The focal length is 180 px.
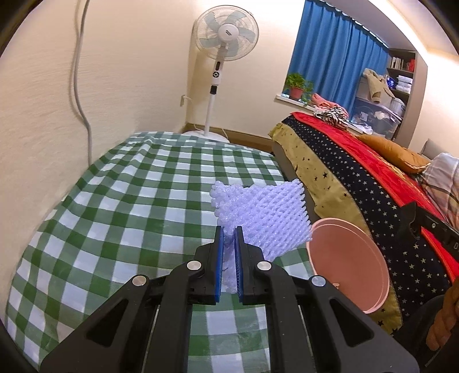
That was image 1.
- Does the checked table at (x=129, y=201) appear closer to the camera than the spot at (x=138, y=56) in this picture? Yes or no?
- Yes.
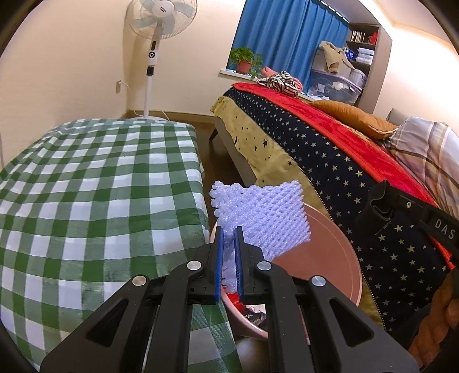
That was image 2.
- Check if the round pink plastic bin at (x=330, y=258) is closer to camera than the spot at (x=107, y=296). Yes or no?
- No.
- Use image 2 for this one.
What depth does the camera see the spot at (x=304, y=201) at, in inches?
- 14.2 inches.
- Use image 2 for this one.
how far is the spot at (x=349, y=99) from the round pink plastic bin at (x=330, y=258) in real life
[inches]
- 91.7 inches.
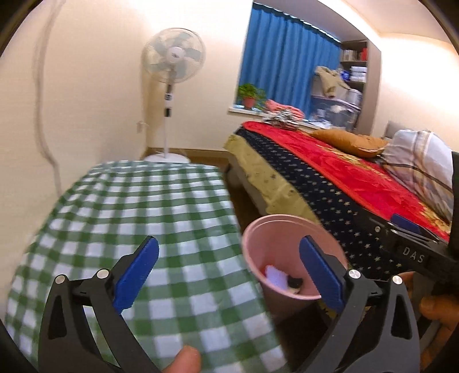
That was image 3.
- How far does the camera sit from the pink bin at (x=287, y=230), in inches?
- 18.0 inches.
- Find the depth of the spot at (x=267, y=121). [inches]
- 40.6 inches.
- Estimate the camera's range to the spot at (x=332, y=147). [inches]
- 33.4 inches.
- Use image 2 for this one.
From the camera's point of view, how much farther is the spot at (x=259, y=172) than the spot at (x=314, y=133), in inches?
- 7.4 inches.
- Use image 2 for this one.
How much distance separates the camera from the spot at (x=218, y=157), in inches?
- 44.0 inches.
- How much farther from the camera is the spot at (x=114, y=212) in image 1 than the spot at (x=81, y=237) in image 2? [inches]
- 3.8 inches.
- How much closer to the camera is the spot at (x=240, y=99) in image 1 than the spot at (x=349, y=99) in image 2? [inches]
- 11.4 inches.
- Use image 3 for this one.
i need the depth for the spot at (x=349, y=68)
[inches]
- 74.3 inches.
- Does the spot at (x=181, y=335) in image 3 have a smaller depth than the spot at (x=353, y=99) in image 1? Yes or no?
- Yes.
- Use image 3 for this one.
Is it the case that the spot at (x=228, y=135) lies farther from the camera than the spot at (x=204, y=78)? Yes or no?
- Yes.
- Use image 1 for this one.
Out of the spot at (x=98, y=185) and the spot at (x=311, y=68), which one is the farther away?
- The spot at (x=311, y=68).
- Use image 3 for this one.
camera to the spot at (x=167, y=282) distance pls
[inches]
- 9.1 inches.
